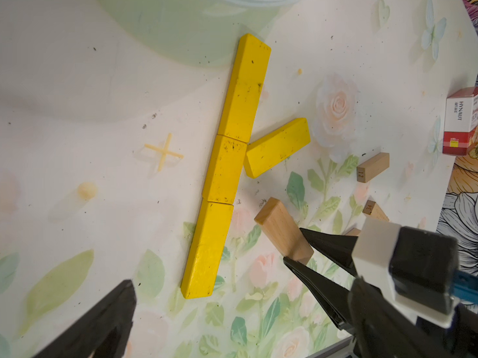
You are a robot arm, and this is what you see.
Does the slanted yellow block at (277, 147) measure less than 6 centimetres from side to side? yes
